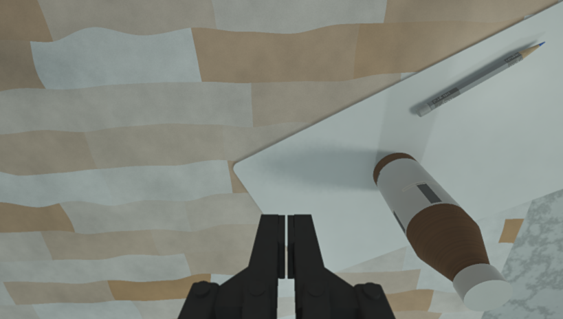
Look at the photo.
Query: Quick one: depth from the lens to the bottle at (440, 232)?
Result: 20.9 cm
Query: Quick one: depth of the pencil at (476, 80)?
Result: 27.1 cm
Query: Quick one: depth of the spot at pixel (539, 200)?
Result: 135.8 cm
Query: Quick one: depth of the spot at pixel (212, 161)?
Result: 32.2 cm
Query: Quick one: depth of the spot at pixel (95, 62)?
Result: 27.3 cm
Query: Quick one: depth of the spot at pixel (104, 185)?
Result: 33.6 cm
